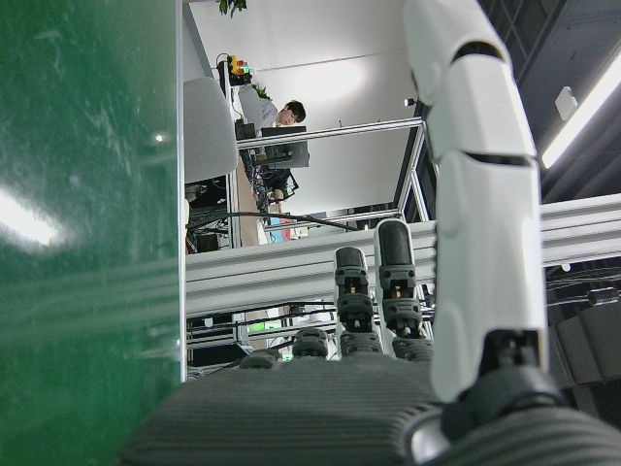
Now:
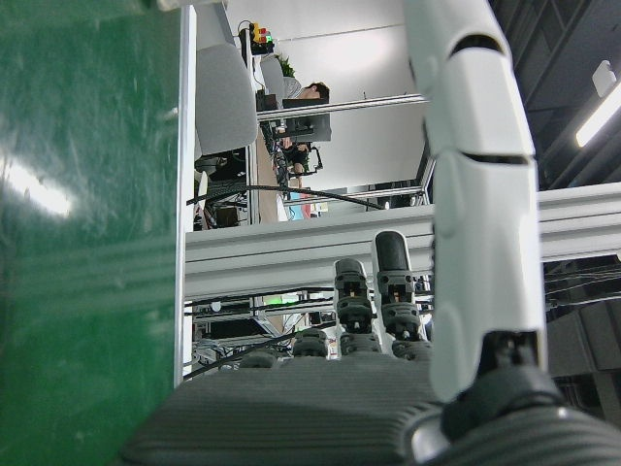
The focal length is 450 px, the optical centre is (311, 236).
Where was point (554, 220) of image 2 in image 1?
hidden
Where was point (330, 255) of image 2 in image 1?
[315, 272]
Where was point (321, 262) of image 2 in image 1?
[307, 278]
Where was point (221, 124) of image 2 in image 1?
[202, 153]
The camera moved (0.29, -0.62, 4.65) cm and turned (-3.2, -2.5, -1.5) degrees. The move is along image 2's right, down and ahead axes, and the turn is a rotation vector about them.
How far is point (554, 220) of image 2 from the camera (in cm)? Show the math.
Match in image 1: hidden, so can't triangulate
Estimated depth ≈ 42.5 cm
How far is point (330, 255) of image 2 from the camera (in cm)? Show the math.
Match in image 1: (315, 272)
Lens distortion: small
Corrected for the turn = (315, 272) rotated by (3.2, 2.5, 1.5) degrees = (334, 247)
Parallax in y = 247 - 255 = -8 px, too small to triangulate
Estimated depth ≈ 42.3 cm
